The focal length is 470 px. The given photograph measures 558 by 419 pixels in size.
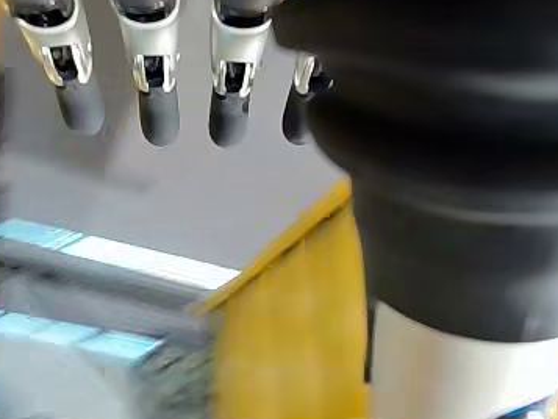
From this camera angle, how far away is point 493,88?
0.168ft

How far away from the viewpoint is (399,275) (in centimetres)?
6.6

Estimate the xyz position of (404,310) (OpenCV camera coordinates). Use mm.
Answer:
(17, 14, 68)

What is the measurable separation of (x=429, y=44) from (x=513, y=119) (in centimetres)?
1.2

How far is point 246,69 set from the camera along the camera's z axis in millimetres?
173

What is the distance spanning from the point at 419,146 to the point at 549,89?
0.51 inches

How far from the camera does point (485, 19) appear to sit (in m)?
0.05

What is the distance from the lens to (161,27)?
0.16 metres

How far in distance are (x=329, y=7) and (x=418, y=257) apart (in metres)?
0.03

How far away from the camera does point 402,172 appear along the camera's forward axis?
0.06 metres

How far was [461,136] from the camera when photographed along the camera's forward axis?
0.184 ft

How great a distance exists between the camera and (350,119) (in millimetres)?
66

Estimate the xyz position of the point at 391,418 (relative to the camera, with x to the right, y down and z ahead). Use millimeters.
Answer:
(19, 35, 79)

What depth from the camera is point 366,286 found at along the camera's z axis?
0.08 meters

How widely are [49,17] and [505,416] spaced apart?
0.452ft

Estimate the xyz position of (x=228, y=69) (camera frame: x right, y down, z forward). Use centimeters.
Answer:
(-1.8, -4.9, 17.1)
